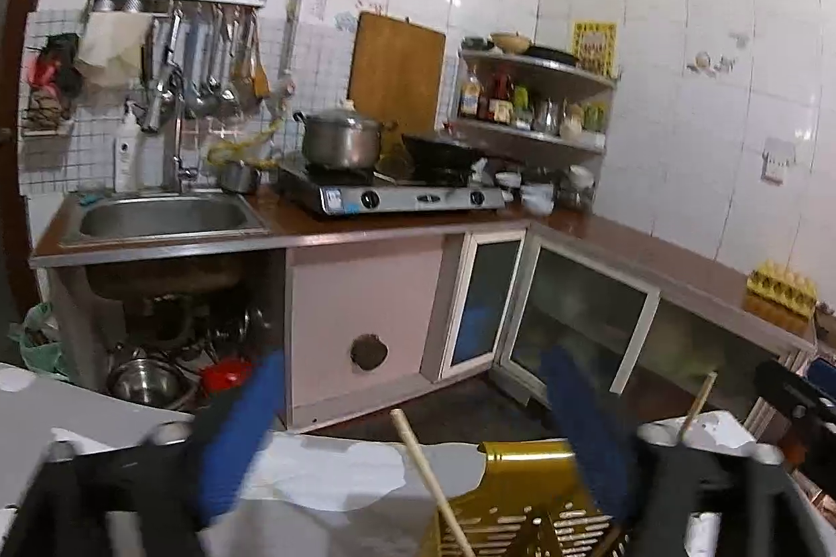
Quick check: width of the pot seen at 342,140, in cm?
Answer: Roughly 23.4 cm.
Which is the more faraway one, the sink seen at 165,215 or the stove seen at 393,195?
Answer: The stove.
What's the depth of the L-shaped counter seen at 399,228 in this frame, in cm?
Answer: Roughly 112.4 cm.
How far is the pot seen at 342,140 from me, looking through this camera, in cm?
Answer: Roughly 115.2 cm.
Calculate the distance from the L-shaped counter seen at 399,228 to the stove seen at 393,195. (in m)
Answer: Roughly 0.110 m.
